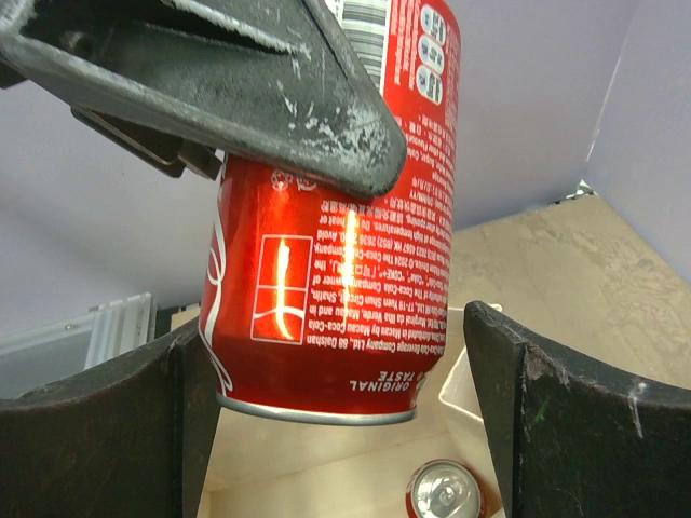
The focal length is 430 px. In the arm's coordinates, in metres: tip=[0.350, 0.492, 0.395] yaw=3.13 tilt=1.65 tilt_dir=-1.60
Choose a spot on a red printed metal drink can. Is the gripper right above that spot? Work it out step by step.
Red printed metal drink can: pixel (322, 321)
Going straight down, the gripper lands at: (349, 309)
Offset right in the image ≈ 0.001 m
Offset up in the image ≈ -0.039 m
Image right, in the arm's axes = (cos(yaw), sin(yaw)) = (cos(3.13), sin(3.13)) = (-1.000, 0.012)
Image up, in the arm's axes = (-sin(yaw), cos(yaw)) = (-0.012, -1.000)
Move = offset right × image right + offset up × image up = 0.001 × (-1.000, 0.012) + (-0.039) × (-0.012, -1.000) = (-0.001, 0.039) m
Target = tip + move = (0.350, 0.492) + (-0.001, 0.039) = (0.349, 0.531) m
Distance to move = √((-0.001)² + 0.039²) = 0.039 m
Lined up (within 0.02 m)? 0.039 ≥ 0.02, so no
